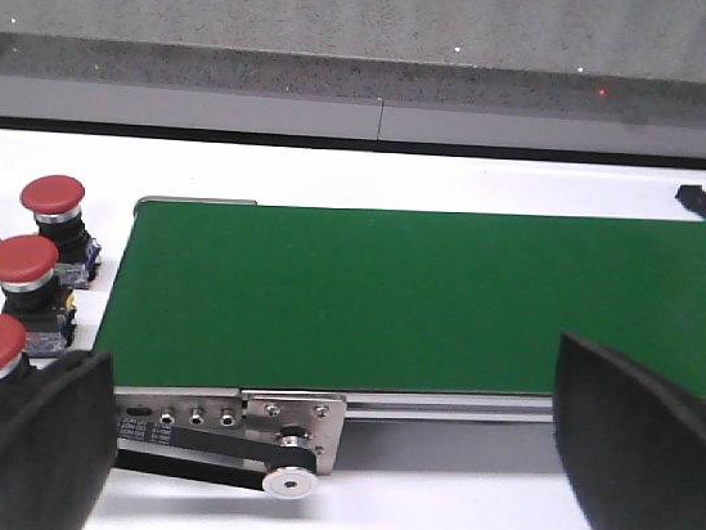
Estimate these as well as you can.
Looking at this photo, what's the depth of pixel <0, 471>? Answer in a sentence.
In camera coordinates, pixel <0, 471> has a depth of 6.9 cm.
how far is it pixel <0, 471> to pixel <187, 364>
Answer in a sentence.
From pixel <0, 471> to pixel <187, 364> it is 25.0 cm.
Compute the depth difference, pixel <677, 12> minus pixel <143, 414>. Answer in a sentence.
Pixel <677, 12> sits deeper in the scene than pixel <143, 414>, by 39.8 cm.
What depth does the camera see pixel <675, 445> at? Answer in a sentence.
Looking through the camera, pixel <675, 445> is about 7.8 cm away.
Please tell me the depth of pixel <187, 364> as seen from the camera. Answer in a sentence.
The camera sees pixel <187, 364> at a depth of 31.4 cm.
